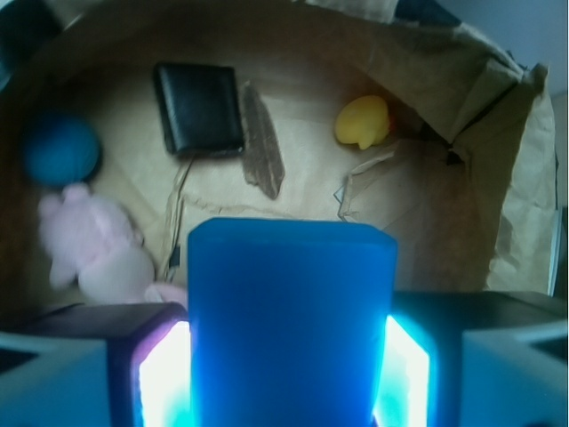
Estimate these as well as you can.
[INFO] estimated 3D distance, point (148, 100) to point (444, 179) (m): 0.188
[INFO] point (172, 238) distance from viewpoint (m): 0.180
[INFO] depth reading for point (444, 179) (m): 0.174
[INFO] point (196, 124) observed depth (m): 0.155
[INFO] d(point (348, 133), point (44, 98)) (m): 0.181
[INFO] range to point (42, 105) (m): 0.156
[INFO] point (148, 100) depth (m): 0.177
